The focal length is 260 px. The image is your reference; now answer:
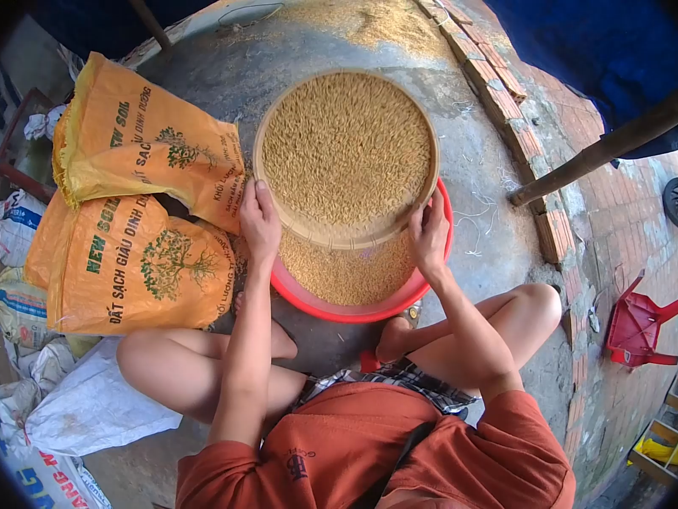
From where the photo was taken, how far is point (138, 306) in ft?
1.306

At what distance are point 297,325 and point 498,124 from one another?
0.960 meters

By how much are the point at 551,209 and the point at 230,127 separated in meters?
1.097

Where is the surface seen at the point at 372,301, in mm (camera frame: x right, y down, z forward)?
(84, 117, 637)

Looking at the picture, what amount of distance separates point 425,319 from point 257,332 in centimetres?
47.8

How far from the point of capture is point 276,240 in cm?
37.2

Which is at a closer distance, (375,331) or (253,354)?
(253,354)

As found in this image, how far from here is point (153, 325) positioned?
446 millimetres

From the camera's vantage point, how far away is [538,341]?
32.1cm

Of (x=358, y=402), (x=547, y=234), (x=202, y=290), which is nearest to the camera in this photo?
(x=358, y=402)

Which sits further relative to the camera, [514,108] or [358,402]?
[514,108]

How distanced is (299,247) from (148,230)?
38.5 centimetres

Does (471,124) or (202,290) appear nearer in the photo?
(202,290)

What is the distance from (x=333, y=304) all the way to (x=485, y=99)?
0.920 metres

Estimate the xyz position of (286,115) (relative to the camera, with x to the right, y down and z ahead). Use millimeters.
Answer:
(-74, -194, 323)

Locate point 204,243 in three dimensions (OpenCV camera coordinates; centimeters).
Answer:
(-31.0, -2.6, 54.1)

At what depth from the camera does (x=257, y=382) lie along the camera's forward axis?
13.40 inches

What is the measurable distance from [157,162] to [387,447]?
61.8cm

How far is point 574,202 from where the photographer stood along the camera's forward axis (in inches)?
27.40

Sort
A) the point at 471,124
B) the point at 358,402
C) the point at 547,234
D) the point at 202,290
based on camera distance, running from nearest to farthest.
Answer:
the point at 358,402
the point at 202,290
the point at 547,234
the point at 471,124

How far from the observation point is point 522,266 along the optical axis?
68.7cm

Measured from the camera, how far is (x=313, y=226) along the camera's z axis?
16.01 inches

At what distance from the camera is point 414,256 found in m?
0.378
